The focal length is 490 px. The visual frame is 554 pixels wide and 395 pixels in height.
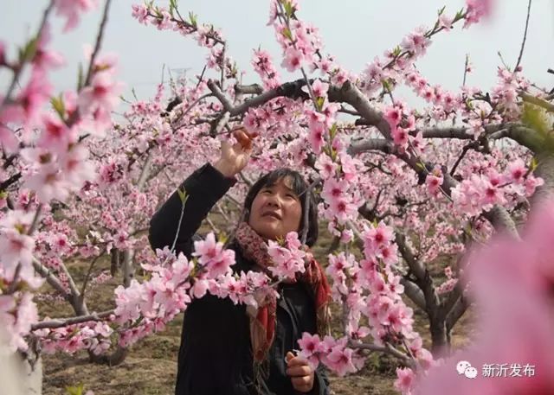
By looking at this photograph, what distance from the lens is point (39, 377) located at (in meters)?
3.63

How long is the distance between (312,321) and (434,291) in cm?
217

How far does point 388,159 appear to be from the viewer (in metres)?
5.07

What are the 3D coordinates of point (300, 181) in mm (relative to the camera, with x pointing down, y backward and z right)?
(-83, -2629, 127)

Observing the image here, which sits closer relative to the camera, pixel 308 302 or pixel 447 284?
pixel 308 302

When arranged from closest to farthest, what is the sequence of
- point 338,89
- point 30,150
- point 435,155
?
point 30,150 < point 338,89 < point 435,155

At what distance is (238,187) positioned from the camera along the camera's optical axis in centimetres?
1405

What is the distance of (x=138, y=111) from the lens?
485 centimetres

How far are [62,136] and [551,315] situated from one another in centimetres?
82

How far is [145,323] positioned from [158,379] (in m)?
3.51

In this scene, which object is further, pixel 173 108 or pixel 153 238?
pixel 173 108

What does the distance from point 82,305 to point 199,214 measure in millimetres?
3146

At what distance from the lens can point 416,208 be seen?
1014 centimetres

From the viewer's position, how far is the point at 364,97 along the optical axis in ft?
9.25

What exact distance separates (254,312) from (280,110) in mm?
1268

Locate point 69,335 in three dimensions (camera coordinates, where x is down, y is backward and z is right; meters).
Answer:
(0.71, -2.54, -1.07)

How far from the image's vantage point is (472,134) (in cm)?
306

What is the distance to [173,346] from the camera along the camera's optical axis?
691 cm

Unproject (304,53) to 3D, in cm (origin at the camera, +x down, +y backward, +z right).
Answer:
(-70, -238, 13)

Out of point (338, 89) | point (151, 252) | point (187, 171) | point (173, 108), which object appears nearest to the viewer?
point (338, 89)

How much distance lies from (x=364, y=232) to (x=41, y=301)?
7.98m

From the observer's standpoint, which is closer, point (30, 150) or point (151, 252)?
point (30, 150)

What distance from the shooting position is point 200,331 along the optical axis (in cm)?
227
